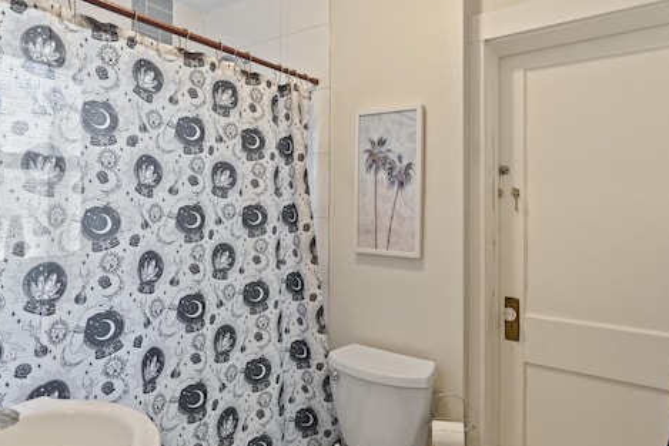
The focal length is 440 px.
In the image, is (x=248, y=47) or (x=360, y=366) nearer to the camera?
(x=360, y=366)

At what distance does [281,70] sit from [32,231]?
1.09 m

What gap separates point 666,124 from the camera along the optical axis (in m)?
1.36

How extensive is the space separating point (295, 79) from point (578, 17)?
1077 millimetres

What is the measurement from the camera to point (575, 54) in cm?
150

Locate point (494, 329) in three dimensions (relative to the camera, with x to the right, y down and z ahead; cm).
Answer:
(59, 39, 167)

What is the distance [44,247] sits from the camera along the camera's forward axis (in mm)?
1174

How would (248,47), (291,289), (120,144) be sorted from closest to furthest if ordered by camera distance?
(120,144)
(291,289)
(248,47)

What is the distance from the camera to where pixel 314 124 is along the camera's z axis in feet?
6.57

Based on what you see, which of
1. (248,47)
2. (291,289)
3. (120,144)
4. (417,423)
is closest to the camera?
(120,144)

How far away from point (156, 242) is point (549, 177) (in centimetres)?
135

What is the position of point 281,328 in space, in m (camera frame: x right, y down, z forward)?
(-0.21, 0.42, 1.81)

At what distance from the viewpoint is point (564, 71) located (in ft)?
5.02

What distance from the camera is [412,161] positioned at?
1.69 metres

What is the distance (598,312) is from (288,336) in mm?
1131

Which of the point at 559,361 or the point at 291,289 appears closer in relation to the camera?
the point at 559,361

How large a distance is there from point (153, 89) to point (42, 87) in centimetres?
30

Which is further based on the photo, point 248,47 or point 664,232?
point 248,47

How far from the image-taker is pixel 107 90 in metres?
1.26

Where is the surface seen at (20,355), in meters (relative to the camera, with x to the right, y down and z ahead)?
(-0.80, 0.34, 1.15)

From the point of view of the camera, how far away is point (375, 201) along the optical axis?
70.6 inches

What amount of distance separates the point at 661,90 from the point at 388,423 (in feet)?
4.61

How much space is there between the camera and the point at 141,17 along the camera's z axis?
1319 millimetres
